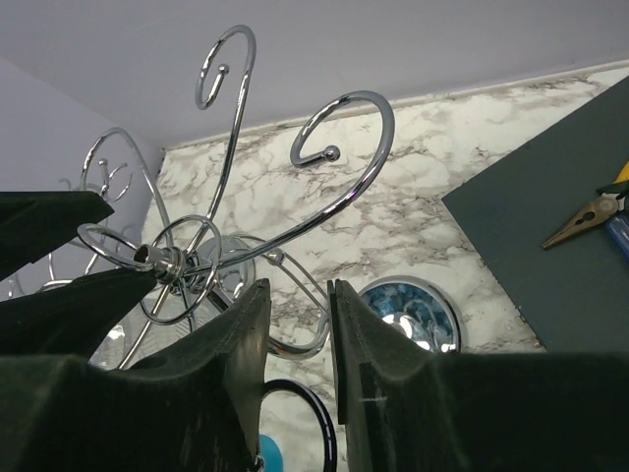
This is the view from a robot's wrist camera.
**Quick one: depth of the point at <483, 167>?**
That's 18.0 in.

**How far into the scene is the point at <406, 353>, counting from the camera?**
It's roughly 3.1 in from the lens.

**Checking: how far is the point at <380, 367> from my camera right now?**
It's roughly 2.7 in from the lens.

